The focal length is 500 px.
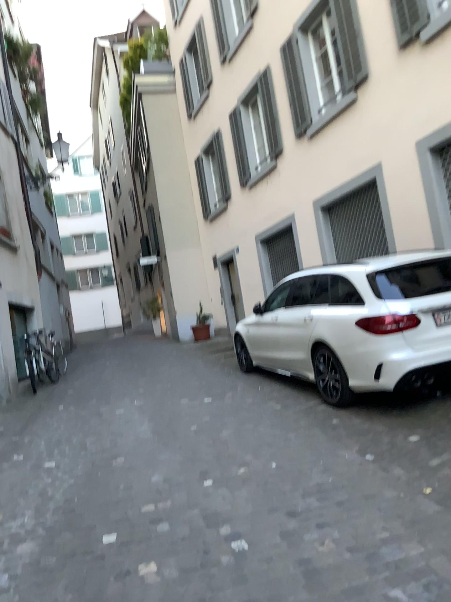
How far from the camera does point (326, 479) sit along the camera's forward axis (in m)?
3.43

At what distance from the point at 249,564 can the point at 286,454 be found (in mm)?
1601

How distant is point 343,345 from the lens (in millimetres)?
4727

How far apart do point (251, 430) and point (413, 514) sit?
7.06 feet

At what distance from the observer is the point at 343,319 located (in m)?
4.83

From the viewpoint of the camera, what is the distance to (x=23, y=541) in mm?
3049

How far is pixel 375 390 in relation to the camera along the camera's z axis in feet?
14.7

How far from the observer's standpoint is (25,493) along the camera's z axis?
3.83 metres

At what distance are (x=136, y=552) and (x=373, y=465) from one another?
5.78 feet

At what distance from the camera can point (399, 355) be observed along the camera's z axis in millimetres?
4254

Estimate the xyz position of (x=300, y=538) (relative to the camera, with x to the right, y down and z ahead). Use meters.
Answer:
(0.41, 1.30, 2.67)

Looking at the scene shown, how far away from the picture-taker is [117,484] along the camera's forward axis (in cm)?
379

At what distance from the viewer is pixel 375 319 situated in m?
4.46

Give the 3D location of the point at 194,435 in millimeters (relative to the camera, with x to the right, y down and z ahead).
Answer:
(-285, 1360, 4852)

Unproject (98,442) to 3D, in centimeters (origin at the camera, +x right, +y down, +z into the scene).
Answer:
(-125, 147, 498)

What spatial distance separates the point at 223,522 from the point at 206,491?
50cm
